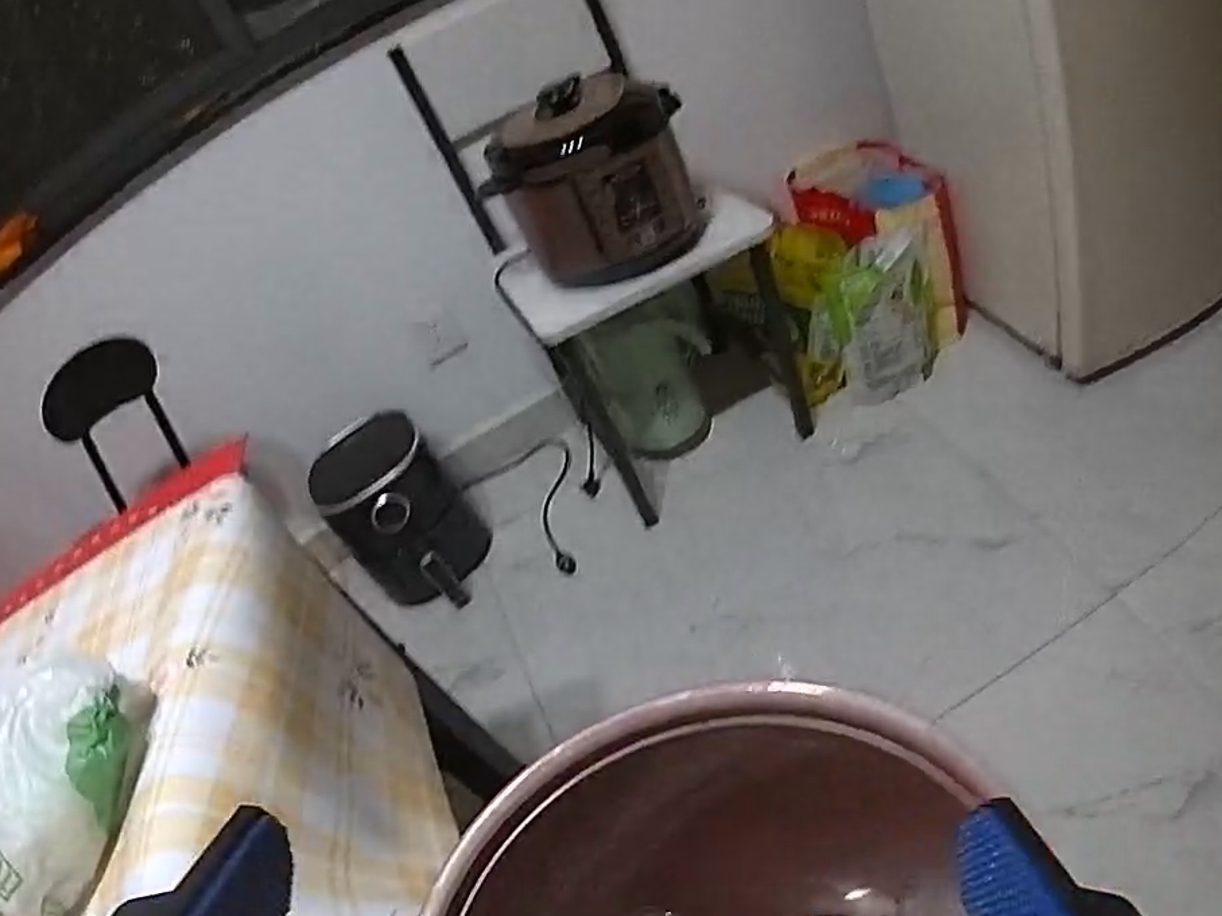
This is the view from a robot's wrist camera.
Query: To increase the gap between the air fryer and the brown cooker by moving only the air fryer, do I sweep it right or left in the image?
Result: left
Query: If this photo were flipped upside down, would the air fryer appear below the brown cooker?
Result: no
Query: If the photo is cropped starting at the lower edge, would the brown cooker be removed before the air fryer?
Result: no
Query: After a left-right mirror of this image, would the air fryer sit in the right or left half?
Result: right
